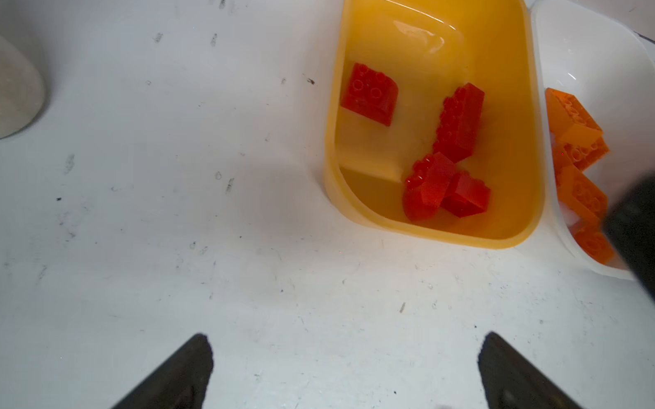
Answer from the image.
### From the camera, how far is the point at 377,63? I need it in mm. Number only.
255

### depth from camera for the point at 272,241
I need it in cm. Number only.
20.8

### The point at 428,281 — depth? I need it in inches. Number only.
9.0

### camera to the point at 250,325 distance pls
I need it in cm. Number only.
19.6

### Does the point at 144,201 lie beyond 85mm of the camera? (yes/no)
yes

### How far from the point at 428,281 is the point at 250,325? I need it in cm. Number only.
14.0

